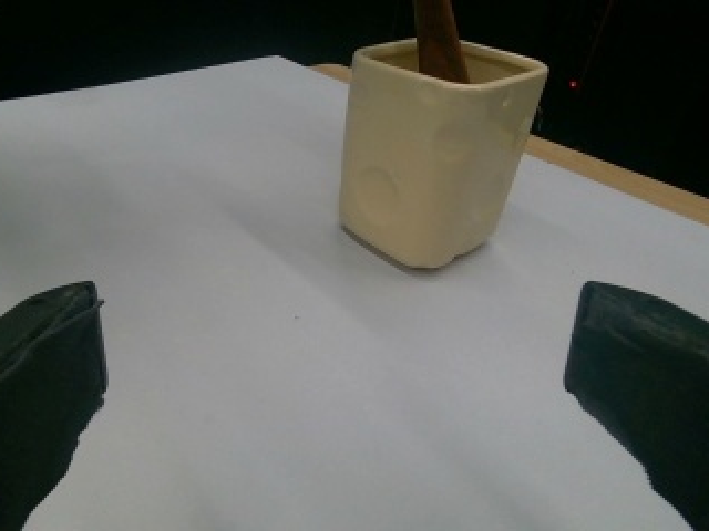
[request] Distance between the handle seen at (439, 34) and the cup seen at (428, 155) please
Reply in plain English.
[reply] My estimate is 6.5 centimetres.
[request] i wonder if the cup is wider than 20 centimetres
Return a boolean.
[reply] False
